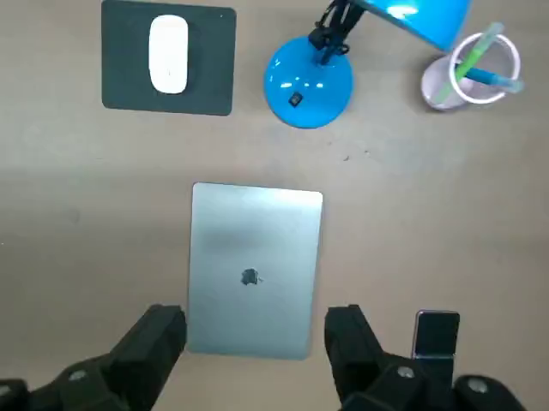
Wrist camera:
[INFO] the silver laptop measured length: 11.8 inches
[INFO] the silver laptop est. width: 8.4 inches
[INFO] the lamp at x=307, y=81 → the silver laptop at x=254, y=235 length: 10.2 inches
